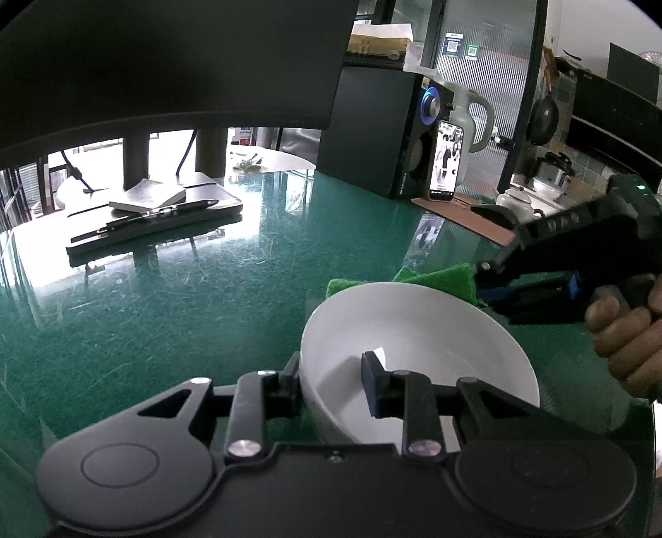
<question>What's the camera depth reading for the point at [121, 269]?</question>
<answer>approximately 220 mm</answer>
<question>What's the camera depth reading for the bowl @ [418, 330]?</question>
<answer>approximately 162 mm</answer>
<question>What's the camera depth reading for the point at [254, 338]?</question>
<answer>approximately 189 mm</answer>
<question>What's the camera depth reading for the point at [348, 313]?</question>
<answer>approximately 151 mm</answer>
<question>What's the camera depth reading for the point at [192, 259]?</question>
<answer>approximately 254 mm</answer>
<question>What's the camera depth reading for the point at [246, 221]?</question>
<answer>approximately 337 mm</answer>
